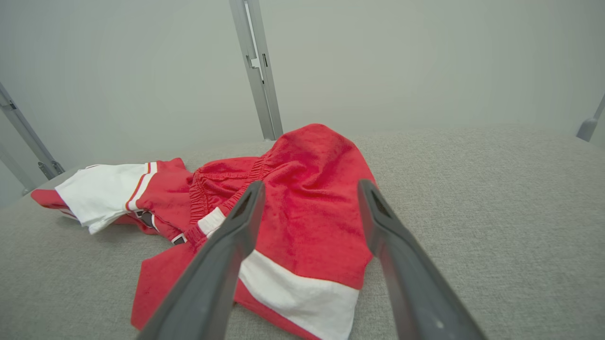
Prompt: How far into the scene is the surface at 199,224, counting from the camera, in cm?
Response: 19.0

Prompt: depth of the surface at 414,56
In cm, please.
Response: 62.0

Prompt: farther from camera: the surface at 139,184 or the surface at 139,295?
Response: surface at 139,184

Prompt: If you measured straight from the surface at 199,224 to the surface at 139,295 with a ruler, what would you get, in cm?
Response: 7.0

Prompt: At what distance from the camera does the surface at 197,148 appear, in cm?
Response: 85.2

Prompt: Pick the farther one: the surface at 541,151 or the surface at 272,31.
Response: surface at 272,31

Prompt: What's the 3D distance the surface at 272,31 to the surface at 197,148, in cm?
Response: 48.0

